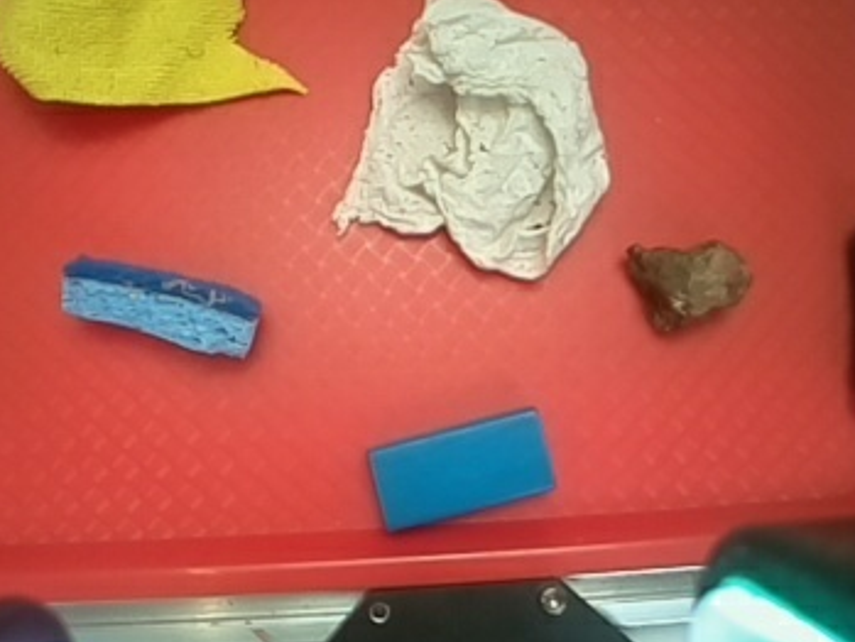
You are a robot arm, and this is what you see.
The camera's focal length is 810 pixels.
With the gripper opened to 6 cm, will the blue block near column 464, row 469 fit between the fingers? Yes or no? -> Yes.
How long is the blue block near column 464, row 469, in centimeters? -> 6 cm.
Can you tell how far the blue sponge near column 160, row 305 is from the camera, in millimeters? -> 264 mm.
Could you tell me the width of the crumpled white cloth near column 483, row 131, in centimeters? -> 9 cm.
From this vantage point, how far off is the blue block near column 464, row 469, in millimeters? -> 272 mm.
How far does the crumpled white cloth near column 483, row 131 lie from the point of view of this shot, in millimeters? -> 276 mm.
